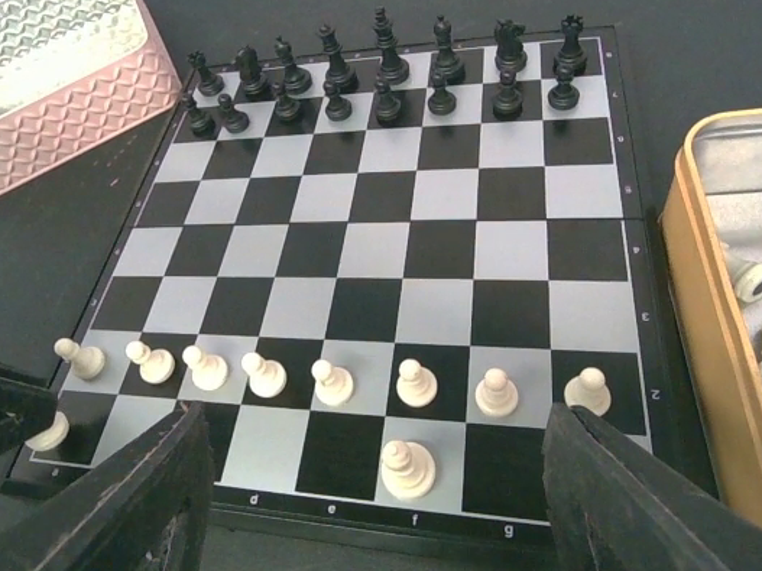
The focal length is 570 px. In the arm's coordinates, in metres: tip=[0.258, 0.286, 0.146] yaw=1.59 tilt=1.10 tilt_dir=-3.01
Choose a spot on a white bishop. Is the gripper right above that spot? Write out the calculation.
White bishop: at (407, 471)
Where the gripper would land: (452, 550)
Gap right in the image ≈ -0.013 m
Gap up in the image ≈ 0.023 m
Image right, in the arm's axes = (cos(yaw), sin(yaw)) = (cos(1.59), sin(1.59)) = (-0.019, 1.000)
Image up, in the arm's axes = (-sin(yaw), cos(yaw)) = (-1.000, -0.019)
Move = gap right · image right + gap up · image up = -0.013 · (-0.019, 1.000) + 0.023 · (-1.000, -0.019) = (-0.023, -0.013) m
New position = tip + move = (0.258, 0.286) + (-0.023, -0.013) = (0.235, 0.273) m
Length of the move = √((-0.023)² + (-0.013)²) = 0.026 m
Lined up (within 0.02 m)? 0.026 ≥ 0.02, so no
